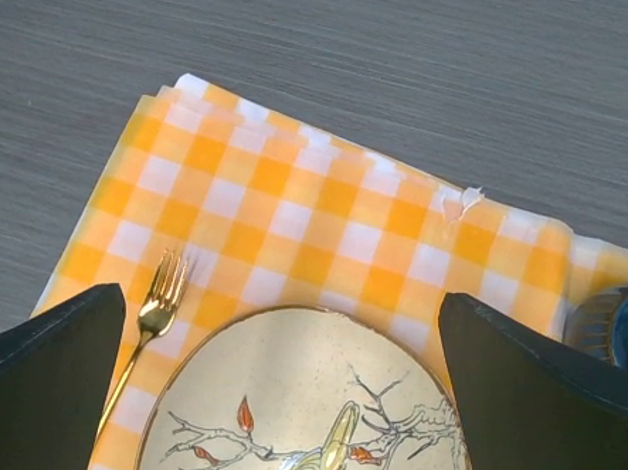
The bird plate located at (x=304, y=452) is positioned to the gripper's right.
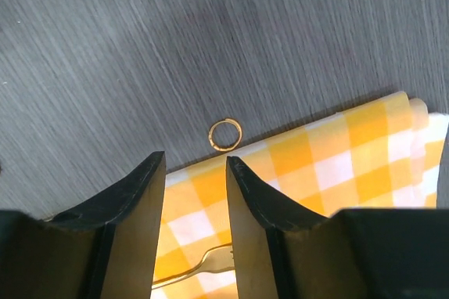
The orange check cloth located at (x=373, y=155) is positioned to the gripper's right.
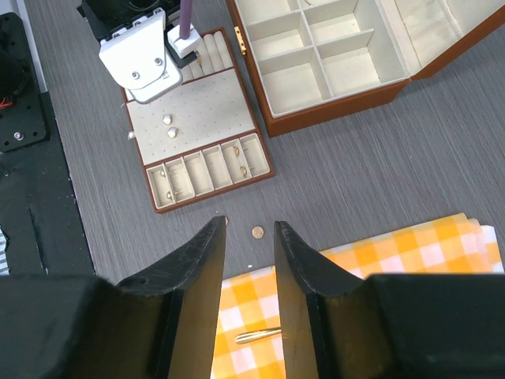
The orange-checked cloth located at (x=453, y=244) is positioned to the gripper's right.
